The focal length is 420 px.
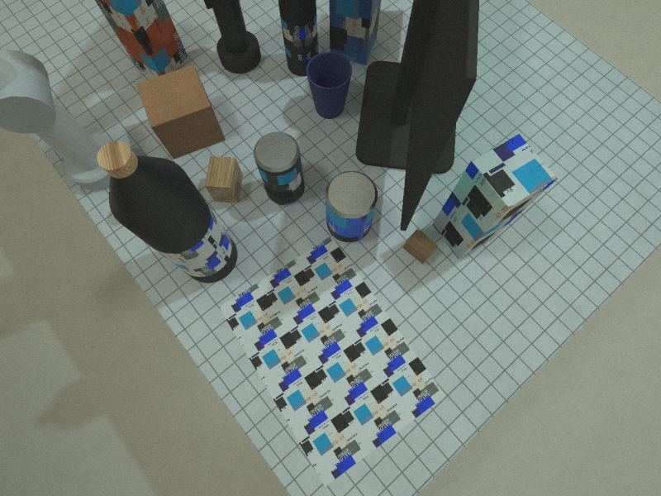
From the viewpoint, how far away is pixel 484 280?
656 millimetres

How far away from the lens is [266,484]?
3.654ft

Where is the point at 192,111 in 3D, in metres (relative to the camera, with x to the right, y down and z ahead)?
(-0.215, -0.212, 0.645)

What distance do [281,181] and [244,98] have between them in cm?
24.9

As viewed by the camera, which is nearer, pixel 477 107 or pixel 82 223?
pixel 477 107

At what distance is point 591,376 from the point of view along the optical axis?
46.99 inches

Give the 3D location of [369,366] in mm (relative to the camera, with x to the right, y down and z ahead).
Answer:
(58, 175, 616)

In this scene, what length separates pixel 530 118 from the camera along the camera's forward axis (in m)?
0.749

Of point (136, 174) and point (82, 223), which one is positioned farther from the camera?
point (82, 223)

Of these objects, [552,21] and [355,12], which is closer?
[355,12]

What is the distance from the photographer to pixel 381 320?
25.09 inches

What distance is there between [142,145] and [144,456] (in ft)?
2.852

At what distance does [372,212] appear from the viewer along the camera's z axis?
596 millimetres

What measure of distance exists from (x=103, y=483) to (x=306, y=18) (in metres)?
1.234

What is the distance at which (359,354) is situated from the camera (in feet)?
2.040

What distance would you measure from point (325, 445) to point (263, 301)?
0.745ft

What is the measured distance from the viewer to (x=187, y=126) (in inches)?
26.24
